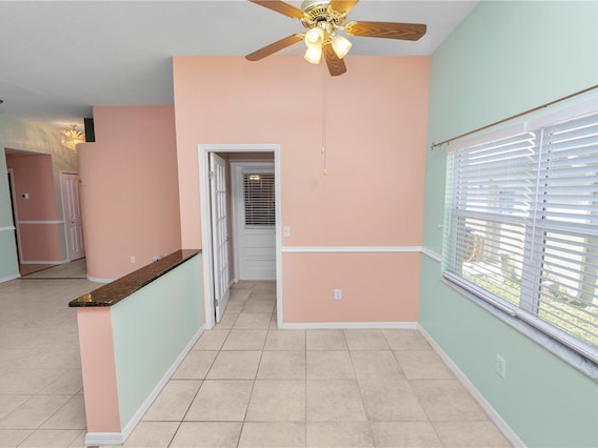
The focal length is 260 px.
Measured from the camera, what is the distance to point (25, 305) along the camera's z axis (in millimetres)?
3681

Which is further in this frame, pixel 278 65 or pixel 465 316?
pixel 278 65

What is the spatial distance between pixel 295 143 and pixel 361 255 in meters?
1.39

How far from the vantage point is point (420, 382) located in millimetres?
2077

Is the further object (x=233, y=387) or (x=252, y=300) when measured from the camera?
(x=252, y=300)

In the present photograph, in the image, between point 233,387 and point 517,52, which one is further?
point 233,387

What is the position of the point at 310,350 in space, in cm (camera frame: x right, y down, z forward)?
(11, 123, 255)

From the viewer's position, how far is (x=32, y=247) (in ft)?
18.6

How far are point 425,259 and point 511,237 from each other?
3.78ft

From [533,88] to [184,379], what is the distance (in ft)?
10.3

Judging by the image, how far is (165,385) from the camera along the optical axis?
2118mm

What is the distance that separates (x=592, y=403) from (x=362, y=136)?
95.1 inches

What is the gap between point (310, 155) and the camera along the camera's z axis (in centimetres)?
275

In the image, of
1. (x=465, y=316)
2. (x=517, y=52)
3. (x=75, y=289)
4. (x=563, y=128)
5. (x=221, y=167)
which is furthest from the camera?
(x=75, y=289)

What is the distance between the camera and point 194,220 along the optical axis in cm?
286

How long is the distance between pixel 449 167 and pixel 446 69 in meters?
0.87

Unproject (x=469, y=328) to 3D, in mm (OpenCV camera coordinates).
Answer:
(1309, 803, 1979)

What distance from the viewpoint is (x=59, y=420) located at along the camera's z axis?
1.82 m

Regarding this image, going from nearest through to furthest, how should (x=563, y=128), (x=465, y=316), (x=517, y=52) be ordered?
(x=563, y=128)
(x=517, y=52)
(x=465, y=316)

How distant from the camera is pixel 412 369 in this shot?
224 cm

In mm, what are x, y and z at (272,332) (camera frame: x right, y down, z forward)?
(-286, 1188, 2880)

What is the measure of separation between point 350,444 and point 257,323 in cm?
171

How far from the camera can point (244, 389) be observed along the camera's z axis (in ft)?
6.73
